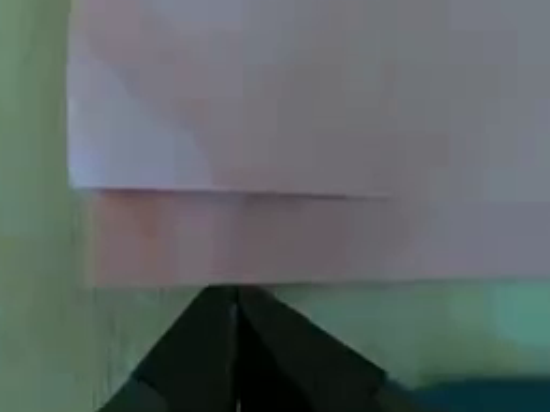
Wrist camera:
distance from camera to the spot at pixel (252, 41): 4.2 inches
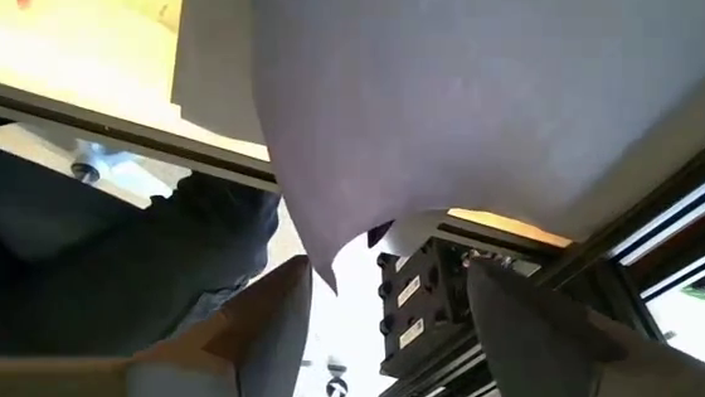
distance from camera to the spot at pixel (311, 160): 6.9 inches
